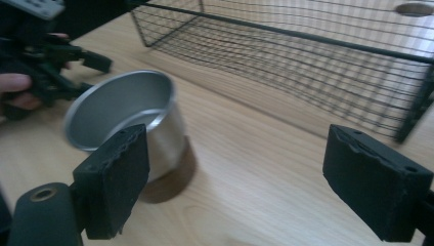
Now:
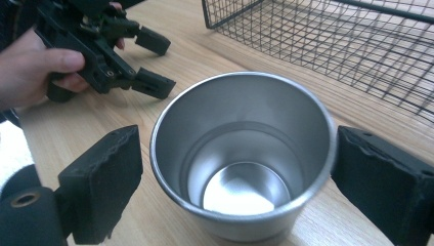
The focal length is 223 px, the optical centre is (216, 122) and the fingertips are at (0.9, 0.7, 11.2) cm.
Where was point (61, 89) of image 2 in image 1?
[16, 108]
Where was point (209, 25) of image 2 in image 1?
[146, 44]
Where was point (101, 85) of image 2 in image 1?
[48, 99]
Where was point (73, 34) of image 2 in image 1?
[19, 60]
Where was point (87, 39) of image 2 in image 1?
[33, 63]
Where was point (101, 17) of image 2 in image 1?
[44, 45]
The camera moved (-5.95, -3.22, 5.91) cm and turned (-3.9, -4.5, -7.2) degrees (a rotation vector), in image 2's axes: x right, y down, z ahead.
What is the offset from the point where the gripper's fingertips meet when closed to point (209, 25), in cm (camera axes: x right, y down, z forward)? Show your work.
In image 1: (146, 44)
Lens distortion: small
With the camera's turn undone = (146, 44) rotated by (3.9, 4.5, 7.2) degrees = (174, 21)
Disparity in x = 174 - 209 = -35 px
Pixels from centre = 174 - 216 = -42 px
Depth = (focal length * move right - pixels from centre * move ahead) / disparity = (223 * (-5.95) - (-42) * 5.91) / (-35) = (-1326.85 - (-248.22)) / (-35) = -1078.63 / (-35) = 30.8 cm
Right of the camera ~ -1.0 cm
Down from the camera ~ -13.6 cm
Offset = (right, down, depth) - fingertips = (-1.0, -13.6, 30.8) - (0.9, 0.7, 11.2) = (-1.9, -14.3, 19.6) cm
If I closed now, would that point be between the fingertips? no
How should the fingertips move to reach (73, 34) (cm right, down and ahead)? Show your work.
In image 1: (19, 60)
Lens distortion: small
With the camera's turn undone = (19, 60) rotated by (3.9, 4.5, 7.2) degrees = (54, 25)
Disparity in x = 54 - 73 = -19 px
Pixels from centre = 54 - 216 = -162 px
Depth = (focal length * move right - pixels from centre * move ahead) / disparity = (223 * (-5.95) - (-162) * 5.91) / (-19) = (-1326.85 - (-957.42)) / (-19) = -369.43 / (-19) = 19.4 cm
Right of the camera = (x - centre x) * depth / focal length = (73 - 216) * 19.4 / 223 = -12.4 cm
Down from the camera = (y - centre y) * depth / focal length = (34 - 122) * 19.4 / 223 = -7.7 cm
Offset = (right, down, depth) - fingertips = (-12.4, -7.7, 19.4) - (0.9, 0.7, 11.2) = (-13.3, -8.4, 8.2) cm
If I closed now, would that point be between the fingertips? no
